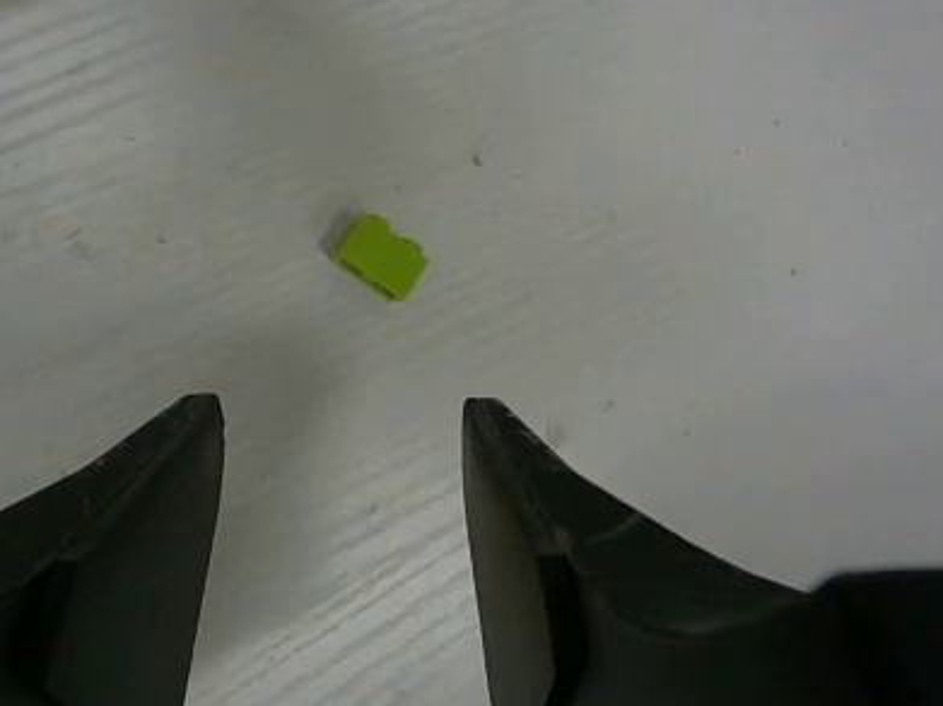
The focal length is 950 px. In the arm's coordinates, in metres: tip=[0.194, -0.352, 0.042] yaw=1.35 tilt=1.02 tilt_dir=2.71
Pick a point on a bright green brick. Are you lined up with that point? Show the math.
Bright green brick: pixel (382, 259)
Spot straight below the gripper: (303, 415)
Offset right in the image ≈ 0.014 m
Offset up in the image ≈ 0.030 m
Image right, in the arm's axes = (cos(yaw), sin(yaw)) = (cos(1.35), sin(1.35)) = (0.219, 0.976)
Image up, in the arm's axes = (-sin(yaw), cos(yaw)) = (-0.976, 0.219)
Move = offset right * image right + offset up * image up = 0.014 * (0.219, 0.976) + 0.030 * (-0.976, 0.219) = (-0.026, 0.020) m
Goal = tip + move = (0.194, -0.352) + (-0.026, 0.020) = (0.168, -0.332) m
Distance to move = sqrt((-0.026)^2 + 0.020^2) = 0.033 m
Lined up (within 0.02 m)? 0.033 >= 0.02, so no
